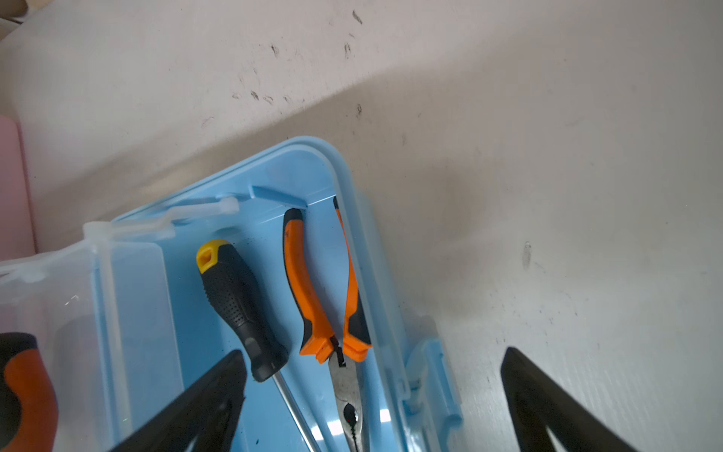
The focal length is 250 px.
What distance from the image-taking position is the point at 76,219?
0.243 metres

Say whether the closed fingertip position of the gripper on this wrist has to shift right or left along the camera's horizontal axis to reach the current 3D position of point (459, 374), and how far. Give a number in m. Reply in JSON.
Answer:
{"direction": "right", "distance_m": 0.059}

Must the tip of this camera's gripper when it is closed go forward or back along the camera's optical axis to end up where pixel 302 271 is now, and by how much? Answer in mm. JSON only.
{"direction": "forward", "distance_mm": 80}

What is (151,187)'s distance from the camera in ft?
0.737

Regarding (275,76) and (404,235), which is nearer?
(404,235)

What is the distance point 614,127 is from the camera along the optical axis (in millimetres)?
145

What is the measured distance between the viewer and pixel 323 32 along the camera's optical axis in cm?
19.4

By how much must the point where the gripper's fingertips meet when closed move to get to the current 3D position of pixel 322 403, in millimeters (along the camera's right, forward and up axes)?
(-29, 80, -66)

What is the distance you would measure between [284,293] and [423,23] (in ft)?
0.673

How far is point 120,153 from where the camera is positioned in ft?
0.779

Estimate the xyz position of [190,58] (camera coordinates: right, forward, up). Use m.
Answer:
(-0.154, 0.226, 0.137)

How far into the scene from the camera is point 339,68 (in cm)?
18.9

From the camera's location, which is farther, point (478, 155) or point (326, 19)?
point (326, 19)

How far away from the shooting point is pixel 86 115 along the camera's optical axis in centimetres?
25.3

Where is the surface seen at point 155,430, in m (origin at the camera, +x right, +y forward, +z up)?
(-0.050, 0.061, -0.047)

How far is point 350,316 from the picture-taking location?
15.8 cm

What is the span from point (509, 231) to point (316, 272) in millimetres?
129

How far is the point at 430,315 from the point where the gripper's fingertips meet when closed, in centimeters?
7.9

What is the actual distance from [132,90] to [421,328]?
0.324m

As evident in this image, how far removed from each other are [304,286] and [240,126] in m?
0.133

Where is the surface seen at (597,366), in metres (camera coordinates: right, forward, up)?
(0.129, 0.139, -0.073)

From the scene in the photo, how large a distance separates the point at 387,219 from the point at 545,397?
117mm

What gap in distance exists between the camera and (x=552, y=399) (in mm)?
71

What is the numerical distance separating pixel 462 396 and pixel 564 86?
0.186 meters
